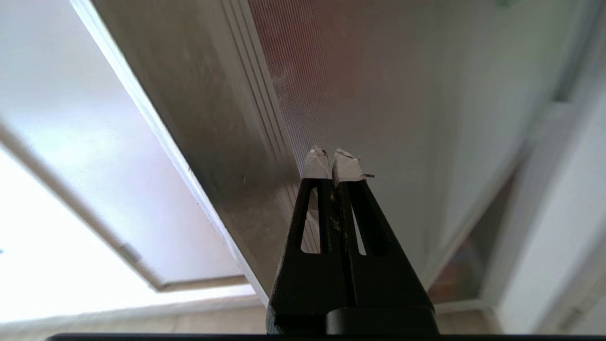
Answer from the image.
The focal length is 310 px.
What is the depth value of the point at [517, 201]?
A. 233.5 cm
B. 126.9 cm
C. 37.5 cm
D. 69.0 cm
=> D
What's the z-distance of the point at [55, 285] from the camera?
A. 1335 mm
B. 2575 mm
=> A
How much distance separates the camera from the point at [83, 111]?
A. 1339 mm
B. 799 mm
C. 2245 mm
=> B
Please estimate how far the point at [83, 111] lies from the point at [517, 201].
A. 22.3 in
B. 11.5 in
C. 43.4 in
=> C
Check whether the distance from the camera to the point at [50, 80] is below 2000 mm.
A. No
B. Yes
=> B
